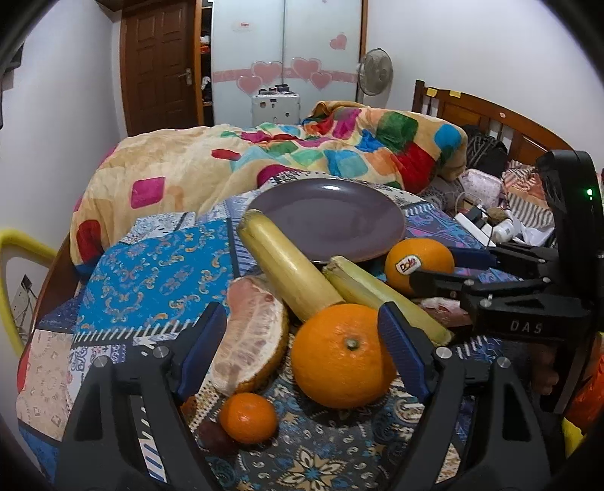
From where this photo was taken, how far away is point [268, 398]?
About 5.1 inches from the camera.

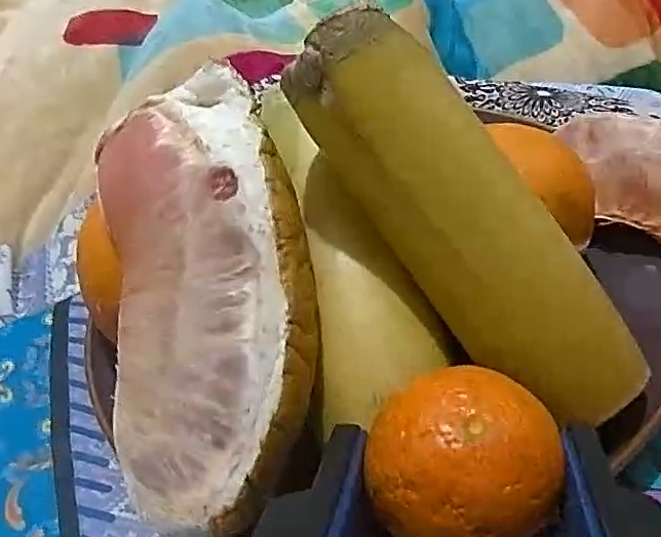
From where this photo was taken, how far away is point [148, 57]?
About 15.9 inches from the camera.

